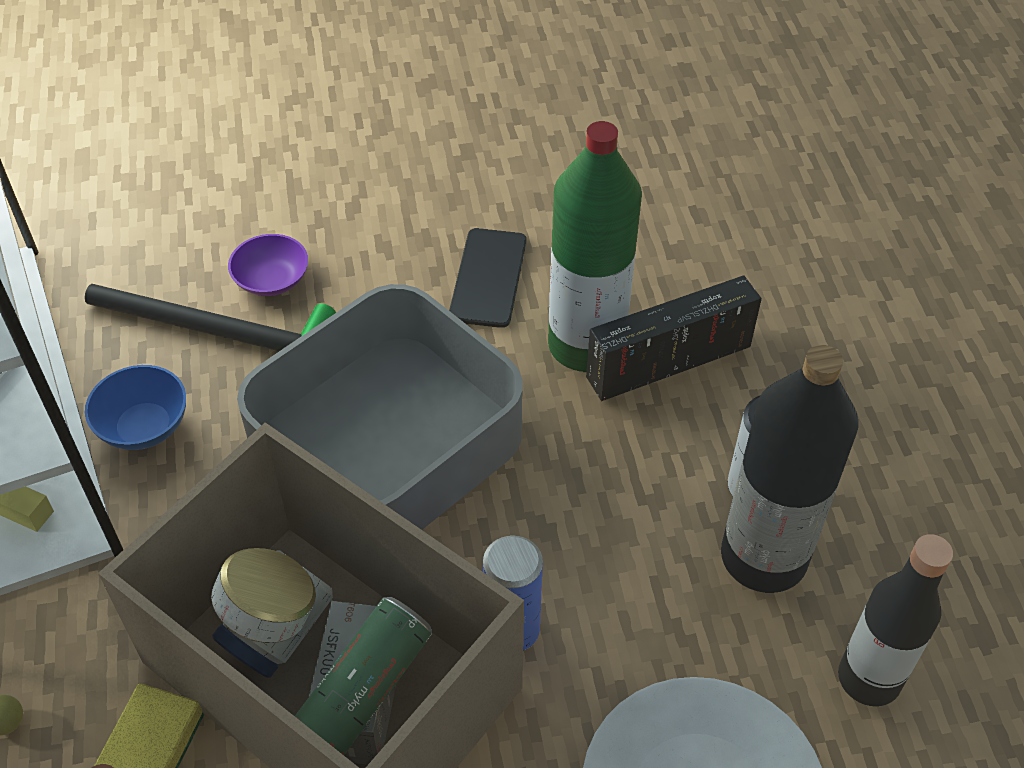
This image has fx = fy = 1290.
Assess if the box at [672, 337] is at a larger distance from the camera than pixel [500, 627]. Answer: Yes
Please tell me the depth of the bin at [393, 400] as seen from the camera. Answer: About 1.41 meters
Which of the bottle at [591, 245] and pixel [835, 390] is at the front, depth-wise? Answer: Pixel [835, 390]
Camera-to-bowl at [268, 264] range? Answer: About 1.54 meters
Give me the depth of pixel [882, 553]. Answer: About 1.30 meters
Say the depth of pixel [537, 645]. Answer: About 1.24 meters
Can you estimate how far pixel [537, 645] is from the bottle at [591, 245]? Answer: About 0.39 meters
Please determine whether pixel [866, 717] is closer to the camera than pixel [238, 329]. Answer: Yes
